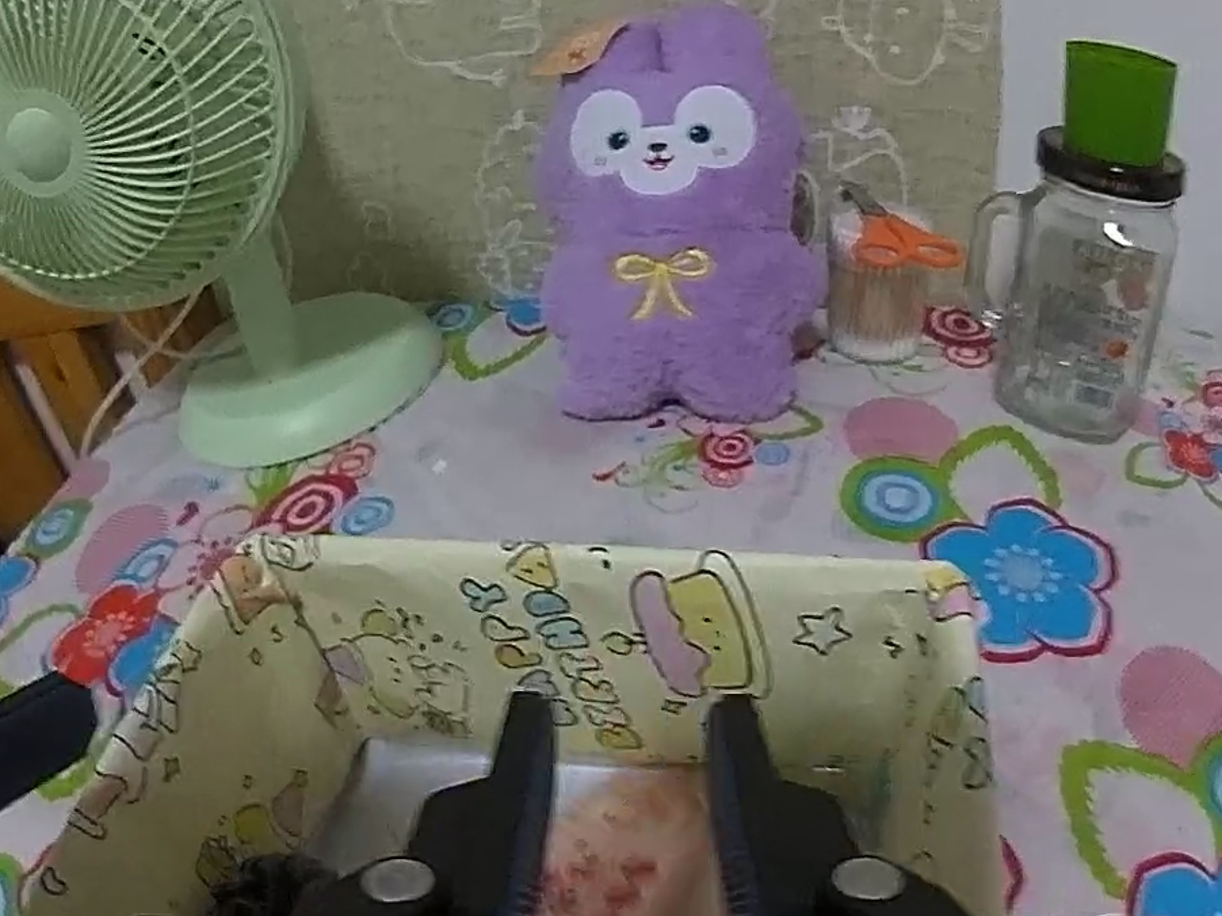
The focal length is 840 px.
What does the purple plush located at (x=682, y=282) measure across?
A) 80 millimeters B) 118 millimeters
B
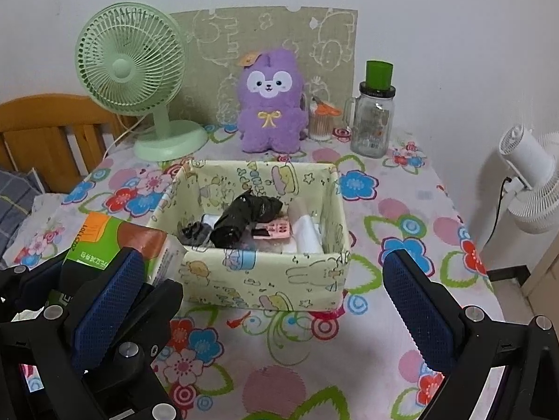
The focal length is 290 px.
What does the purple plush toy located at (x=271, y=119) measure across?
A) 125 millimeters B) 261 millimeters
A
